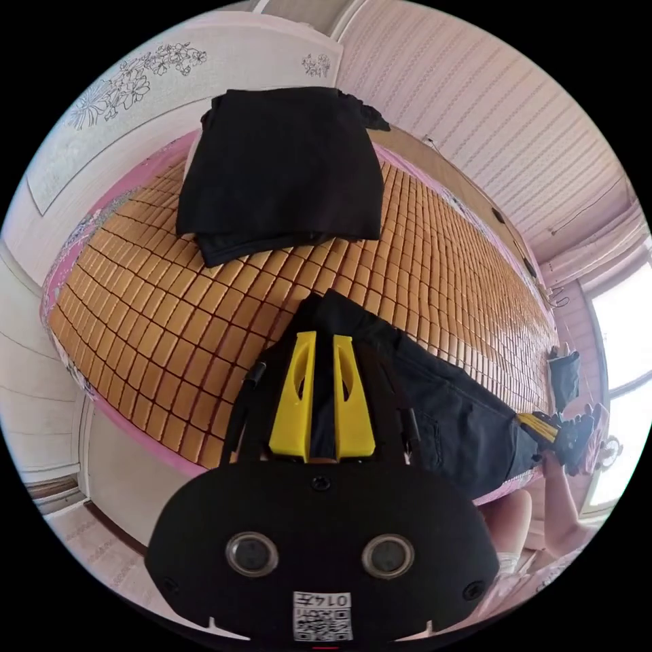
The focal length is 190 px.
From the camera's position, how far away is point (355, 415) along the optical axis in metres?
0.073

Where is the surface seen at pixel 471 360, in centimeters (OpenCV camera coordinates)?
(30.0, 5.9, 33.1)

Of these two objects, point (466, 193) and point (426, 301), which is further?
point (466, 193)

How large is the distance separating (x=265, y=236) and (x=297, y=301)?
0.093 m

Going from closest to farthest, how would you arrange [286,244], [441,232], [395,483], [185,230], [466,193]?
[395,483]
[185,230]
[286,244]
[441,232]
[466,193]

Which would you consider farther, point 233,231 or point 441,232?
point 441,232

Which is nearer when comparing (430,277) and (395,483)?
(395,483)

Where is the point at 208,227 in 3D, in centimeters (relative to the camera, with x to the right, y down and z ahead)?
(-12.6, -11.0, 16.0)

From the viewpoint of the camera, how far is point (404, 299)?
0.306 metres

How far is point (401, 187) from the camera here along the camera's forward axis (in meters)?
0.449

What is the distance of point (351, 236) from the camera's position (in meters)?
0.225

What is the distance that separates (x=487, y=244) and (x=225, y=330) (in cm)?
94.2

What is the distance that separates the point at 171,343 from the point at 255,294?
12.2cm

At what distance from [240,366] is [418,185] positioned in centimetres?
74.5

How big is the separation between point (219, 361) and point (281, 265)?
151 millimetres

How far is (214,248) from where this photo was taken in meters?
0.195

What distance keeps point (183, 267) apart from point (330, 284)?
213 mm

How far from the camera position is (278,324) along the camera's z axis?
0.750 ft

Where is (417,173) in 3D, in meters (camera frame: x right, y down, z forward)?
(0.356, -0.636, 0.553)

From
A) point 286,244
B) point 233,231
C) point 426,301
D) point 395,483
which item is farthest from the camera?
point 426,301

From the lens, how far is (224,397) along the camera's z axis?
0.186 m

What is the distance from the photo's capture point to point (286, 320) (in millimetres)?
232

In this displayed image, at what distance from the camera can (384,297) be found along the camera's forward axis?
0.958 ft
